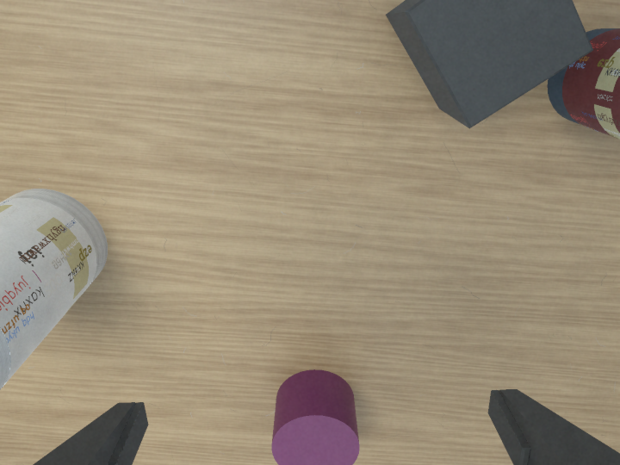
Which object has the greater depth, the cube near (487, 49) or the surface at (70, 388)? Reply in plain English. -> For the cube near (487, 49) versus the surface at (70, 388), the deeper object is the surface at (70, 388).
In terms of depth, which comes first from the camera: the cylinder near (315, 421) or the surface at (241, 41)? Reply in plain English. -> Between the cylinder near (315, 421) and the surface at (241, 41), the lens is nearest to the surface at (241, 41).
Depth reading at the surface at (98, 76)? I need it in m. A rough figure will do. Reply in plain English. -> The surface at (98, 76) has a depth from the camera of 0.23 m.
What is the distance between the camera and the surface at (212, 194)? I need it in m. A rough figure will do. Reply in plain English. -> The depth of the surface at (212, 194) is 0.25 m.
Checking: how far is the surface at (174, 135) from my camera right now? I need it in m. A rough figure will do. Reply in plain English. -> The camera depth at the surface at (174, 135) is 0.24 m.
Given the surface at (246, 79) and the surface at (159, 362), return the one farther from the camera. Reply in plain English. -> Measured from the camera, the farther of the surface at (246, 79) and the surface at (159, 362) is the surface at (159, 362).
